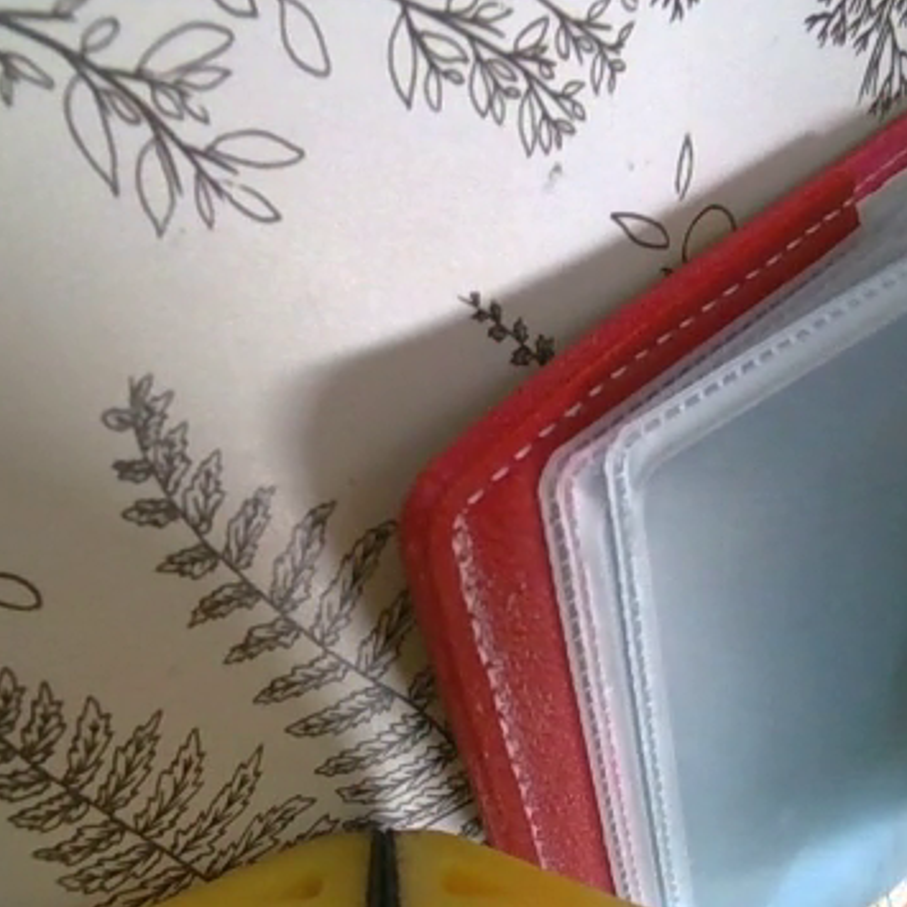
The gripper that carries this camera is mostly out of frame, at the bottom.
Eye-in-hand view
how much do we translate the arm in the plane normal to the approach direction to target the red card holder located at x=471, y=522
Answer:
right: 1 centimetre, up: 4 centimetres
